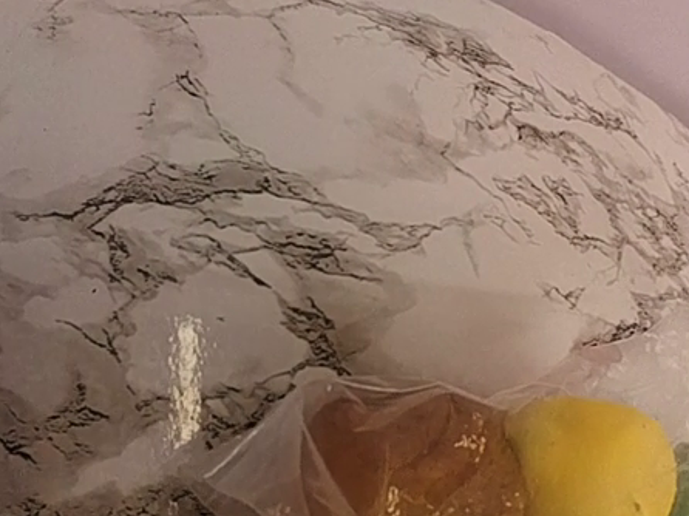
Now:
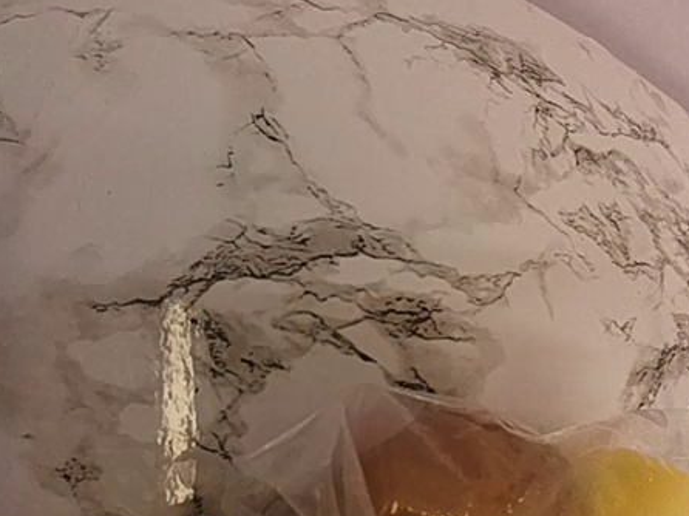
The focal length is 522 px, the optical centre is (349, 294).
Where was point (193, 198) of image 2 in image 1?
[114, 137]
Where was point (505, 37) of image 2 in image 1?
[449, 24]
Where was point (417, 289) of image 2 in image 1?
[321, 228]
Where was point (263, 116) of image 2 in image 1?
[187, 77]
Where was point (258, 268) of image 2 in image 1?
[164, 195]
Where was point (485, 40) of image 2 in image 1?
[426, 25]
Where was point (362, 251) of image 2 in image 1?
[266, 190]
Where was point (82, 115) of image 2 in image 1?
[32, 71]
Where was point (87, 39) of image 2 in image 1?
[45, 15]
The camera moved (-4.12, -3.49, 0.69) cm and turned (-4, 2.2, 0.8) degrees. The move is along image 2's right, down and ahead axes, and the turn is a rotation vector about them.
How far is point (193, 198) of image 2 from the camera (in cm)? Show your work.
Match in image 1: (114, 137)
Lens distortion: too large to triangulate
Estimated depth ≈ 14.5 cm
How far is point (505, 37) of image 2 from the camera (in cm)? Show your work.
Match in image 1: (449, 24)
Lens distortion: too large to triangulate
Estimated depth ≈ 25.7 cm
